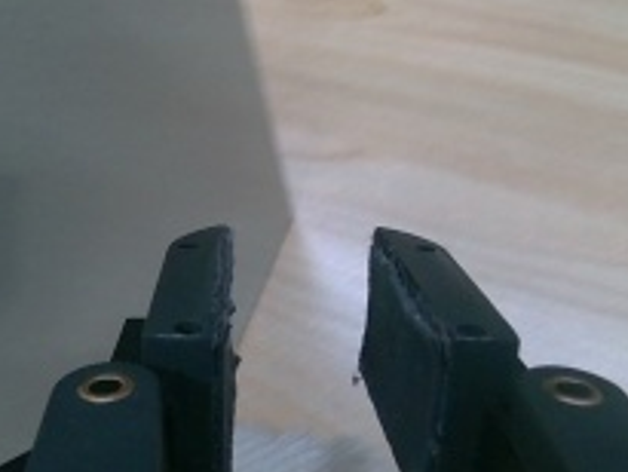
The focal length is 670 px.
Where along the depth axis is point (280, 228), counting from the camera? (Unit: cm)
Roughly 20cm.
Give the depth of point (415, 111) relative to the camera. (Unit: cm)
Roughly 22cm.
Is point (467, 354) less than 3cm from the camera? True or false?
False.
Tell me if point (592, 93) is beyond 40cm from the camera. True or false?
False.
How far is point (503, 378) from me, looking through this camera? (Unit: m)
Roughly 0.08m.
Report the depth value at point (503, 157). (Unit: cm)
Roughly 21cm.
